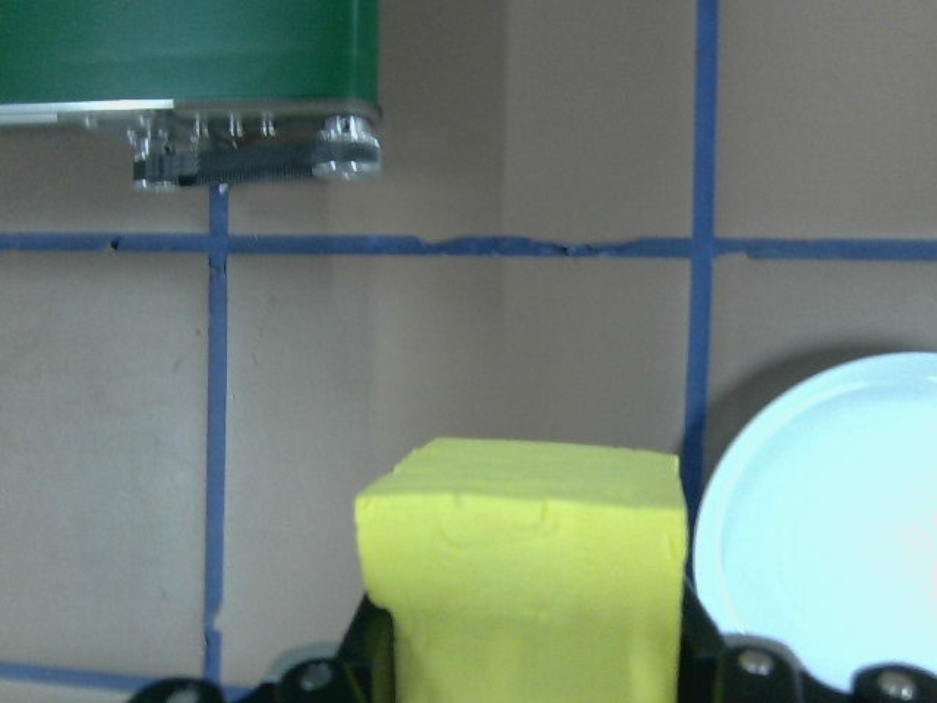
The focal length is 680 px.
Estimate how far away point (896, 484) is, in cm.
31.0
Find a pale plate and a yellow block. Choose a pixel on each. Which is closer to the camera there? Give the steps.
Pale plate: at (814, 542), depth ≈ 31.6 cm
Yellow block: at (521, 563), depth ≈ 12.6 cm
Compare the depths: 12.6 < 31.6
Closer: yellow block
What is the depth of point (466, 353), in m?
0.34
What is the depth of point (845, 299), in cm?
31.2
